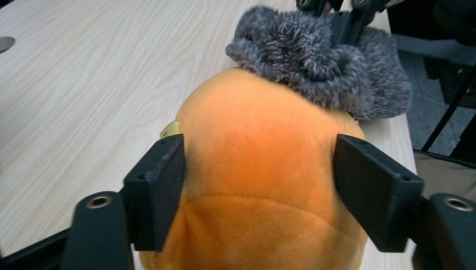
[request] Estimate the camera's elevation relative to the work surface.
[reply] 18.4 cm.
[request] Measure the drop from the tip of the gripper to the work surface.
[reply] 8.7 cm.
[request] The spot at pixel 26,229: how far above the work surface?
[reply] 0.0 cm.
